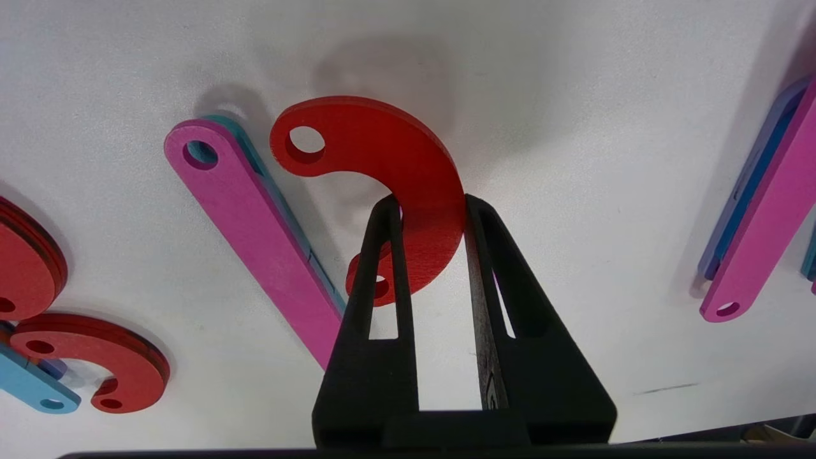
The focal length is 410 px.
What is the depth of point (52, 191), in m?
0.14
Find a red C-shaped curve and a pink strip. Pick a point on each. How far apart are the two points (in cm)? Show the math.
Red C-shaped curve: at (384, 145), depth ≈ 10.9 cm
Pink strip: at (222, 182), depth ≈ 12.2 cm
Offset across the image ≈ 4.9 cm
Depth offset = 12.2 - 10.9 = 1.3 cm
Total distance = sqrt(offset across the image^2 + depth offset^2) = sqrt(4.9^2 + 1.3^2) = 5.1 cm
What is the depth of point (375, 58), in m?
0.11
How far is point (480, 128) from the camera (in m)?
0.13
